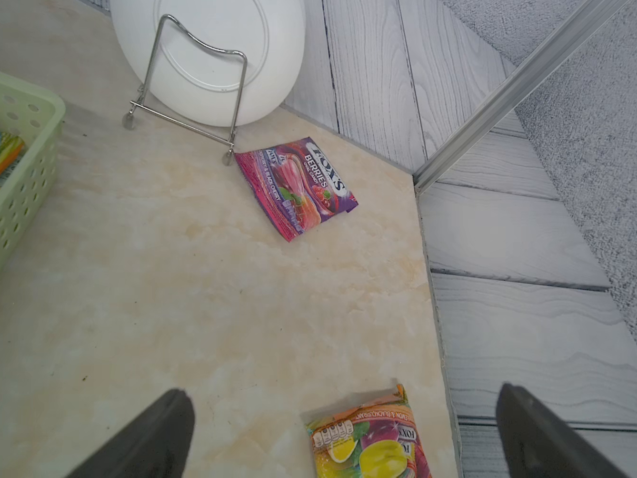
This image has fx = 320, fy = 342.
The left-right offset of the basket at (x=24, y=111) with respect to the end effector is 26.7 cm left.
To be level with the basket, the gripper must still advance 20.4 cm.
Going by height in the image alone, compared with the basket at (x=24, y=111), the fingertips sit lower.
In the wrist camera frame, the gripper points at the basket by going up.
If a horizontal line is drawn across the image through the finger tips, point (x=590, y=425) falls below it.
